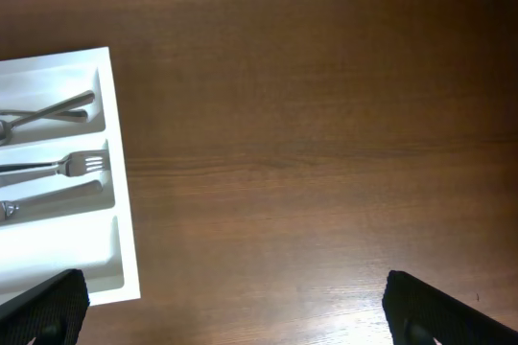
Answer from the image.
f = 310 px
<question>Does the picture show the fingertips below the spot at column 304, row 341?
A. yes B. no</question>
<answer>B. no</answer>
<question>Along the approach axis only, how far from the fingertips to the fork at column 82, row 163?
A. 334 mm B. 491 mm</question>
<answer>A. 334 mm</answer>
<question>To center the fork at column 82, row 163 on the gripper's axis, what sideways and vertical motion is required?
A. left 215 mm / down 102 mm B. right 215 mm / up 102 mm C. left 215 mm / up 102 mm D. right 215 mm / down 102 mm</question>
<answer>A. left 215 mm / down 102 mm</answer>
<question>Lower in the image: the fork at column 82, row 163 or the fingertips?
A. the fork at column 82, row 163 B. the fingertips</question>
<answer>B. the fingertips</answer>
